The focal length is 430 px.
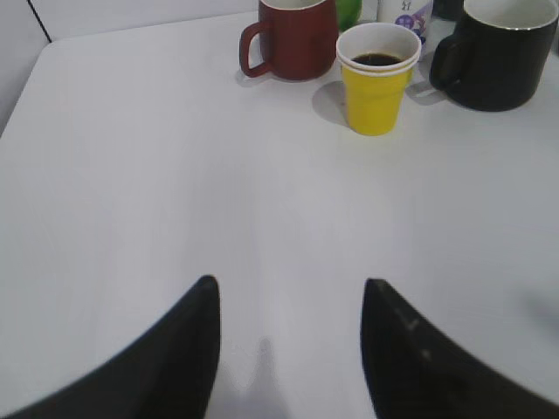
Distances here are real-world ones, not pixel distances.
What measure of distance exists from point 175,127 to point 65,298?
203 millimetres

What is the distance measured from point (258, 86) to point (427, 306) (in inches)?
12.02

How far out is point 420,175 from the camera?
14.86 inches

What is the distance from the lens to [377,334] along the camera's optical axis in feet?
0.34

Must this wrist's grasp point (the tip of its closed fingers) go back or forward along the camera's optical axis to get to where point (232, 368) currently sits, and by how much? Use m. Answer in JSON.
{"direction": "forward", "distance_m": 0.164}

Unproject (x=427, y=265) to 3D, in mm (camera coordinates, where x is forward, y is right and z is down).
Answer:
(318, 109, 52)

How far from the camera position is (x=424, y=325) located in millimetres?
92

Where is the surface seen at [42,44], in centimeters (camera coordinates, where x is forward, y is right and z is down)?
(60.2, -32.9, -21.0)

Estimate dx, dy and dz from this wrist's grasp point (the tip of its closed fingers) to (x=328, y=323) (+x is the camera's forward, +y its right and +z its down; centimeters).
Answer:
(17.7, 3.1, 5.3)

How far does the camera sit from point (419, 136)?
411 mm

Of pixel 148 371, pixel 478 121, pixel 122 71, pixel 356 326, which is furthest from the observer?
pixel 122 71

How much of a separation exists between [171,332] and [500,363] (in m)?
0.25

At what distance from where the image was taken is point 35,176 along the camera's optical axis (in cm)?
42.8

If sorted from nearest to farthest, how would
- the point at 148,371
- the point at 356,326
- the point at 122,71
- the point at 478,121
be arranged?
1. the point at 148,371
2. the point at 356,326
3. the point at 478,121
4. the point at 122,71

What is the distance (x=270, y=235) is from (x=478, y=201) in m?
0.17

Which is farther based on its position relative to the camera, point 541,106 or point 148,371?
point 541,106

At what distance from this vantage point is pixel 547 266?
1.012 ft

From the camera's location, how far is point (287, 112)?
0.46m

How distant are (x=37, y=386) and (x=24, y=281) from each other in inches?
3.62

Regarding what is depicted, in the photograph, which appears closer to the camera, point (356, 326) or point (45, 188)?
point (356, 326)

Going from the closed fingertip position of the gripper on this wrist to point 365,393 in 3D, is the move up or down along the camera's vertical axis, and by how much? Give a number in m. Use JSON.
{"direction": "down", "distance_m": 0.086}

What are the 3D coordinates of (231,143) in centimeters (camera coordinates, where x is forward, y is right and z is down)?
(43.2, -4.8, -5.2)

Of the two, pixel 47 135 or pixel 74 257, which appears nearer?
pixel 74 257

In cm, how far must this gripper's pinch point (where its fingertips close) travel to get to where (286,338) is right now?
18.4

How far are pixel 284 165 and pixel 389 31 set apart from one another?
15.2cm

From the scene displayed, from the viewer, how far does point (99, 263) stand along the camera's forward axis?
35.1 cm

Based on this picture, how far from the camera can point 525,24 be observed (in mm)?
403
